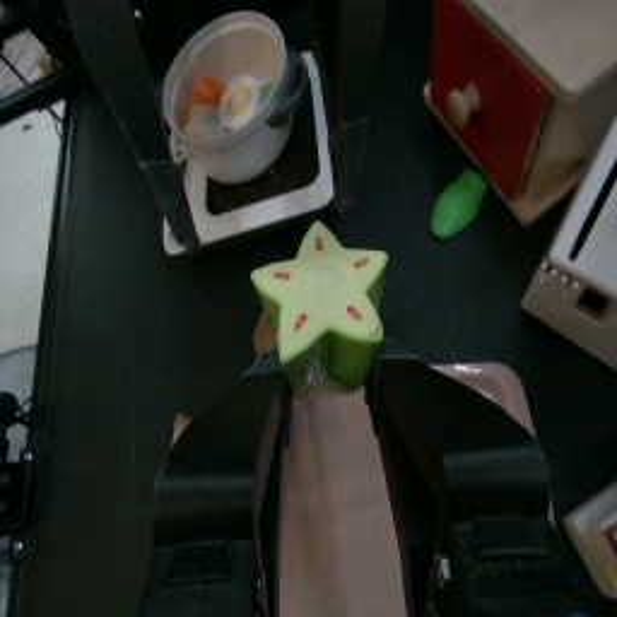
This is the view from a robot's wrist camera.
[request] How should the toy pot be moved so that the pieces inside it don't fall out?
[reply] Keep it upright and lift it slowly.
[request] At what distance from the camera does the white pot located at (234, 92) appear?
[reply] 32.2 centimeters
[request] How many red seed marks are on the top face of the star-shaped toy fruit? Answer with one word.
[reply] Five
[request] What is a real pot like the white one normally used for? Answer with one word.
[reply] Cooking
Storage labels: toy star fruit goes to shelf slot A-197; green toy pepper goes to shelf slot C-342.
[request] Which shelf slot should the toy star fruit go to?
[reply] The toy star fruit should go to shelf slot A-197.
